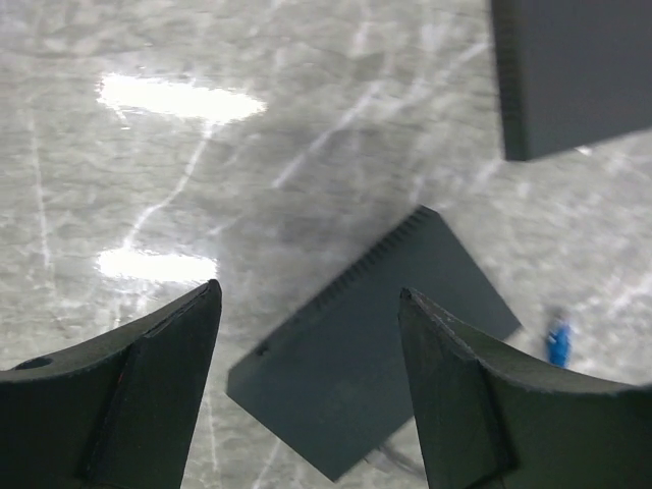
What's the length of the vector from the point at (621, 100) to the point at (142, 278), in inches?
11.4 inches
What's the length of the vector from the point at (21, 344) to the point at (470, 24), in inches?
12.3 inches
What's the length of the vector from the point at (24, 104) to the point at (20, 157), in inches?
1.0 inches
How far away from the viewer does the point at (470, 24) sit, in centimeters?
22.0 centimeters
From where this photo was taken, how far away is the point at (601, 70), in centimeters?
21.4 centimeters
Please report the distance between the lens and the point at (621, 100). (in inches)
8.7 inches
